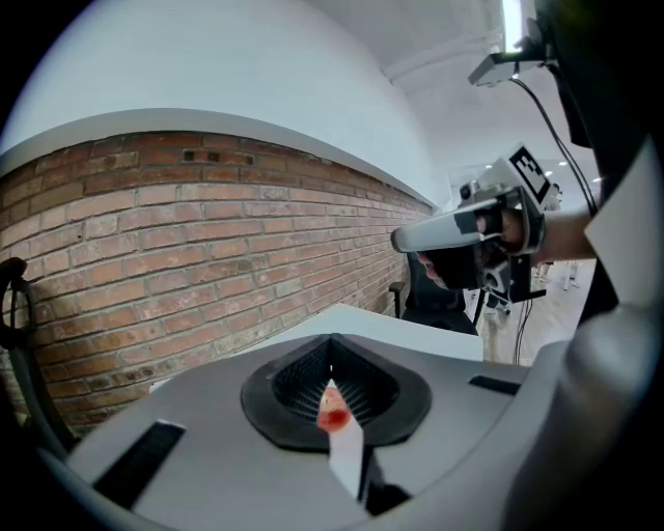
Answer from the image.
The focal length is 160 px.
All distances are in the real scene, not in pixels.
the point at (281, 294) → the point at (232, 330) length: 20.1 cm
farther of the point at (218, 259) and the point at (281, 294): The point at (281, 294)
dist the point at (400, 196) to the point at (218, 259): 147.5 cm
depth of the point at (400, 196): 131.8 cm
